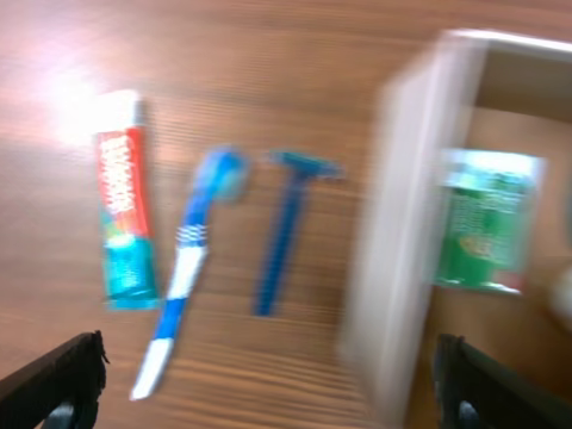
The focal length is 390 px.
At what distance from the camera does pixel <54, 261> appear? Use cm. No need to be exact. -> 27
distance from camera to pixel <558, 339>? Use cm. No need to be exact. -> 28
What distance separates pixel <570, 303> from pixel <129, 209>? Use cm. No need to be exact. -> 29
